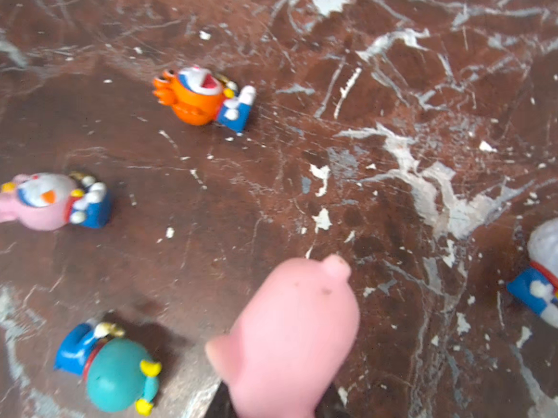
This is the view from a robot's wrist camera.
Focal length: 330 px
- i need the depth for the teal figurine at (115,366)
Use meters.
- 0.146m
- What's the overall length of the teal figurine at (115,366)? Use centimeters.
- 5.0cm
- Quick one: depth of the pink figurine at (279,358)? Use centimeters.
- 7.7cm
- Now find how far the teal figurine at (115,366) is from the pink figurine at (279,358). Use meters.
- 0.105m
